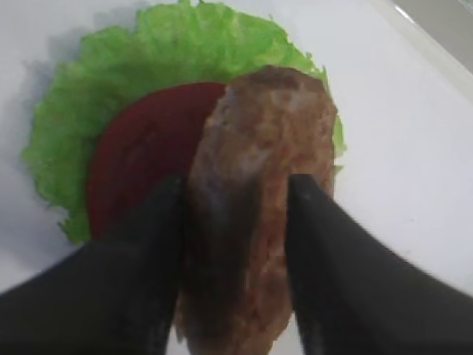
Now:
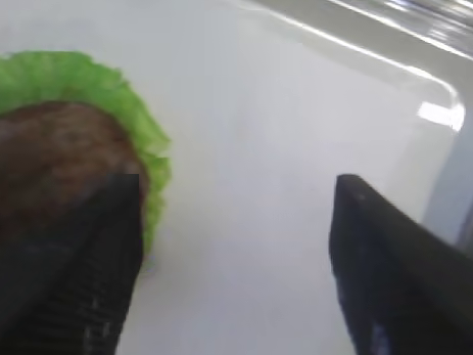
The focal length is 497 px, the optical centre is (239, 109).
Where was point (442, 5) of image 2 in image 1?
out of view
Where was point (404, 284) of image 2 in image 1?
on the gripper
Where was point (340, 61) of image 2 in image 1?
[472, 101]
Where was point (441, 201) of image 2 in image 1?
out of view
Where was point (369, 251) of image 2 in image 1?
on the gripper
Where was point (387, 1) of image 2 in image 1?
out of view
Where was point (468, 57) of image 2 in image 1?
out of view
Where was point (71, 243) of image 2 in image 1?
on the gripper
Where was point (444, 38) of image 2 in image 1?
out of view
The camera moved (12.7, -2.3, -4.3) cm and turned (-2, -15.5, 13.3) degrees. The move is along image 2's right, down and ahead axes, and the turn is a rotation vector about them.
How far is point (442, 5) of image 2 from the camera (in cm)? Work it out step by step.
Match in image 1: out of view, so can't triangulate
Depth by eye ≈ 20.5 cm
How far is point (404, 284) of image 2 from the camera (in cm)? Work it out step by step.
Match in image 1: it moves with the camera, so can't triangulate
Depth by eye ≈ 7.7 cm
